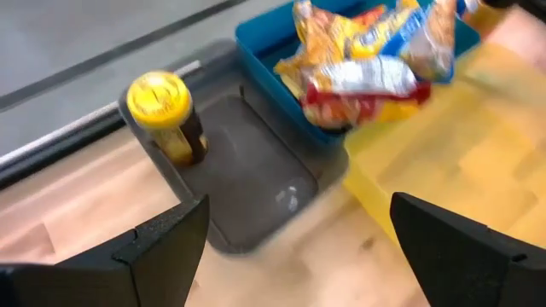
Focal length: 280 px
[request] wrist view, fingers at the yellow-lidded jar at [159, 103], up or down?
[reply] Up.
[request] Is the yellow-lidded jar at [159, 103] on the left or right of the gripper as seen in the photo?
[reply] Left.
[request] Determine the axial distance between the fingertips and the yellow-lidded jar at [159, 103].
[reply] 0.125 m.
